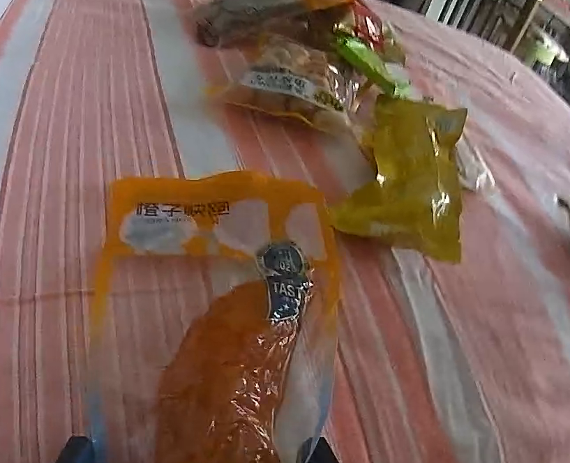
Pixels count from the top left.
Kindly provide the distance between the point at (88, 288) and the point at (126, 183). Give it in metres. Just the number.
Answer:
0.053
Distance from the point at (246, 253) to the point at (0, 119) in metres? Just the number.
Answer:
0.160
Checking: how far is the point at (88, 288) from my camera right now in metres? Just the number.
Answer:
0.141
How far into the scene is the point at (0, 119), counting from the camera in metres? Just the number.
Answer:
0.195
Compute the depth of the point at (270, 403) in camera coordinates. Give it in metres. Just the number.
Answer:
0.106
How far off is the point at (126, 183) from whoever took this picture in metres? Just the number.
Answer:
0.175
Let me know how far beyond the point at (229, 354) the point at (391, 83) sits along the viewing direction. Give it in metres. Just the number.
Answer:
0.160
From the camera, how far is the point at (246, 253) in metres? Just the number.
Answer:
0.164
